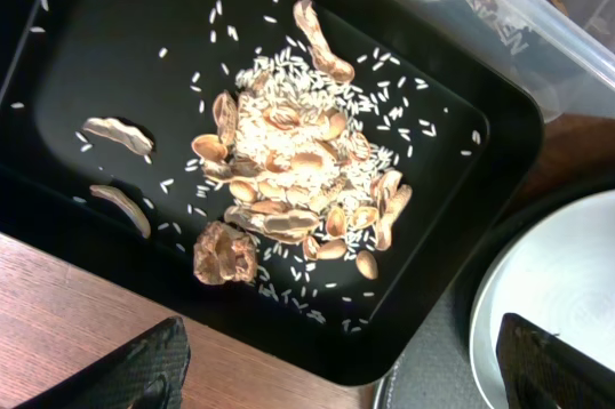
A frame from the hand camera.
**Are the gripper fingertips closer than 82 mm to the black tray at pixel x=87, y=72? Answer yes or no.**
no

